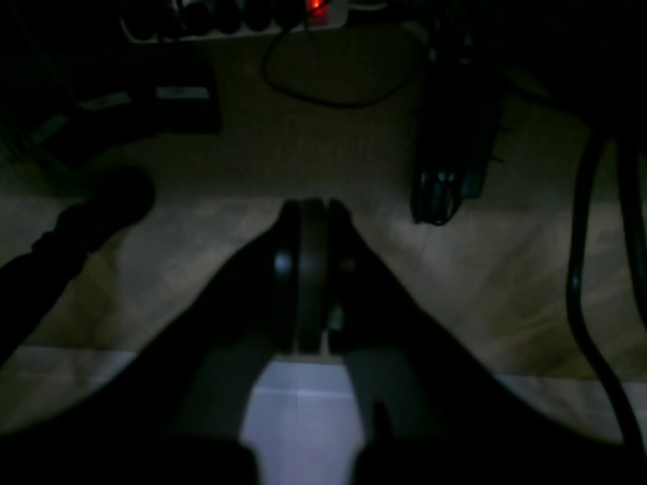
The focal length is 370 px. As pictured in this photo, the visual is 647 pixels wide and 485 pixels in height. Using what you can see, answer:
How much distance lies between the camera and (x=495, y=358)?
873 millimetres

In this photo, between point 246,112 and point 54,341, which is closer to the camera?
point 246,112

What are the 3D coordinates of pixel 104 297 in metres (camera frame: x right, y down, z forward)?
(-0.505, 0.126, 0.815)

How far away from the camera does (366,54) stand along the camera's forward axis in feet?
1.625

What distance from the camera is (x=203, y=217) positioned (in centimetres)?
66.9

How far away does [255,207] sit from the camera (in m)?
0.649

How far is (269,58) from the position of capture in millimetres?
501

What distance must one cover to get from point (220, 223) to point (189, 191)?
80 millimetres

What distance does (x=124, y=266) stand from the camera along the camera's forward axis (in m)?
0.753

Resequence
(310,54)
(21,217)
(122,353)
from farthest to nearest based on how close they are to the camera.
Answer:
1. (122,353)
2. (21,217)
3. (310,54)

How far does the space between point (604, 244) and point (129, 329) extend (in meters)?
1.037

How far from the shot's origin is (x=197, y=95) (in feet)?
1.642

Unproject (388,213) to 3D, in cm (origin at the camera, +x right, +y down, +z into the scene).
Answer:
(11.2, -5.1, 64.4)

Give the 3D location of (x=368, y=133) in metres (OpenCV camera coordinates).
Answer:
(0.067, -0.165, 0.560)

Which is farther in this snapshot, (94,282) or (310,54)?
(94,282)

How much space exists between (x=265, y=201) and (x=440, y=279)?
37.3 centimetres

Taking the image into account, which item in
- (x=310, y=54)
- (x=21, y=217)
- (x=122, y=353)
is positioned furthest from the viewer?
(x=122, y=353)

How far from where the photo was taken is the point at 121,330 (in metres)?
0.889

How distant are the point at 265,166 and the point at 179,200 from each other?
0.177 m

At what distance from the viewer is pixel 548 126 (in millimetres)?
547

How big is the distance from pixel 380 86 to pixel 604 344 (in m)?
0.770

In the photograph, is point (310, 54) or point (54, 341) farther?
point (54, 341)

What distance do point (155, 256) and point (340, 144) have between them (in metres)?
0.443
